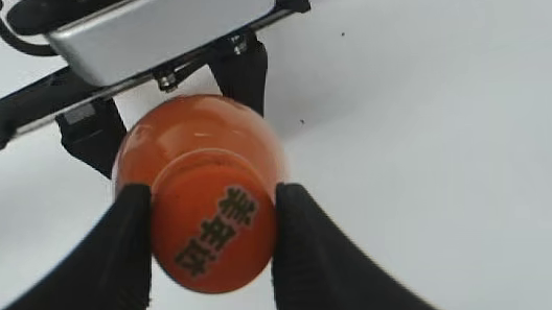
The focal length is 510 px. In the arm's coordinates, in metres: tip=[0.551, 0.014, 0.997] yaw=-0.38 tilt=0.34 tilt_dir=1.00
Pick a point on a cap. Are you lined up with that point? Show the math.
Cap: at (212, 234)
Spot straight below the gripper: (215, 224)
Gap right in the picture ≈ -0.002 m
Gap up in the picture ≈ 0.001 m
Picture right, in the arm's axes = (cos(yaw), sin(yaw)) = (cos(-0.38), sin(-0.38)) = (0.929, -0.371)
Picture up, in the arm's axes = (-sin(yaw), cos(yaw)) = (0.371, 0.929)
Move = gap right × picture right + gap up × picture up = -0.002 × (0.929, -0.371) + 0.001 × (0.371, 0.929) = (-0.001, 0.002) m
Goal = tip + move = (0.551, 0.014) + (-0.001, 0.002) = (0.550, 0.016) m
Distance to move = √((-0.001)² + 0.002²) = 0.002 m
Lined up (within 0.02 m)? 0.002 < 0.02, so yes
